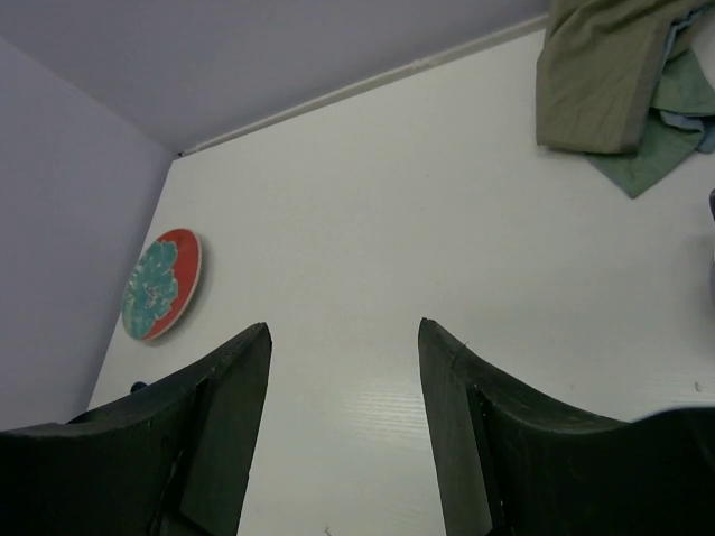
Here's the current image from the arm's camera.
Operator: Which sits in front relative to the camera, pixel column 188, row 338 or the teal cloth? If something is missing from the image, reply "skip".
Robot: The teal cloth
